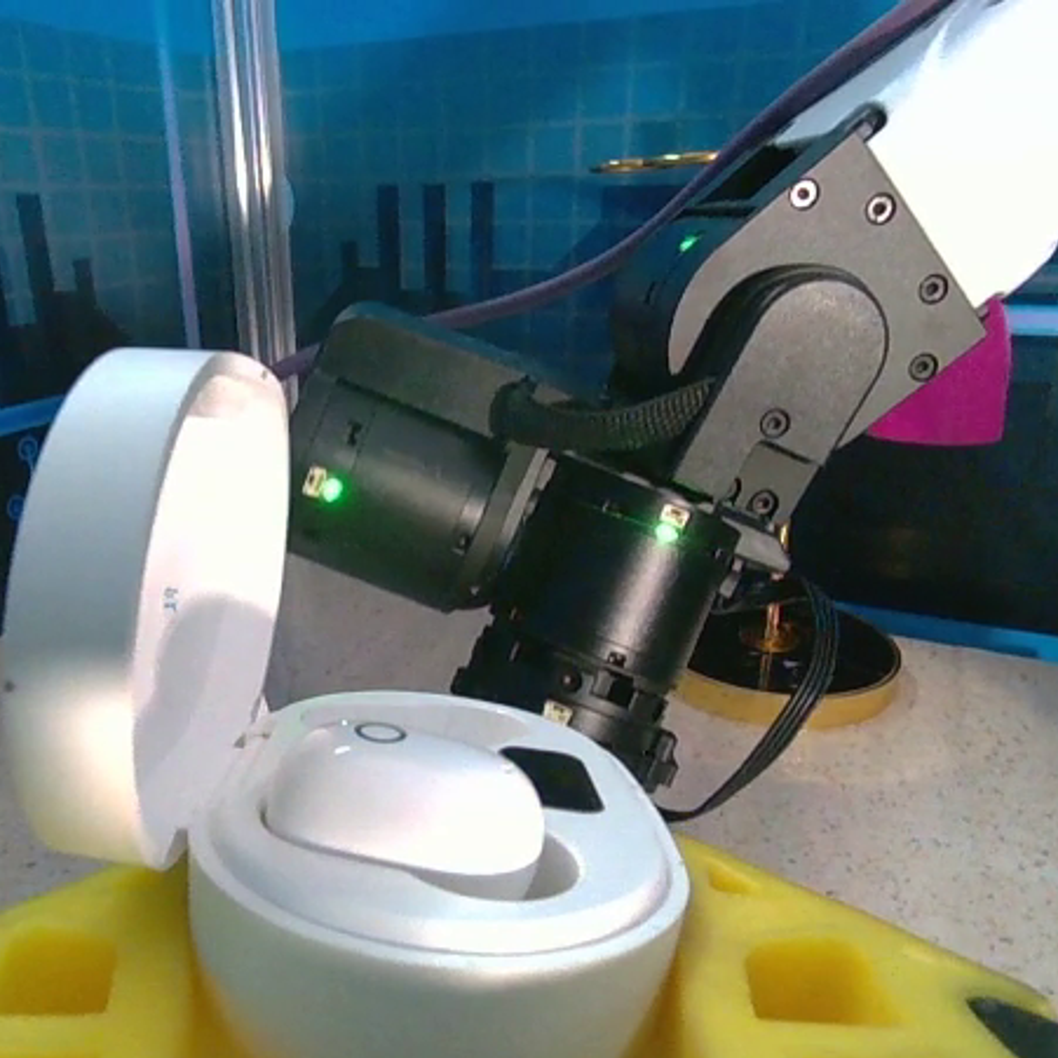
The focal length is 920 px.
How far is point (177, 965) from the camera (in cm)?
7.1
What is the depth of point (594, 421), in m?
0.221
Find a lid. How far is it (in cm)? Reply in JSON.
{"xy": [130, 620], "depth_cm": 6.3}
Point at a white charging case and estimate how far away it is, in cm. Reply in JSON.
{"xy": [423, 941], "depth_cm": 6.4}
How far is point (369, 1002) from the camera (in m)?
0.064
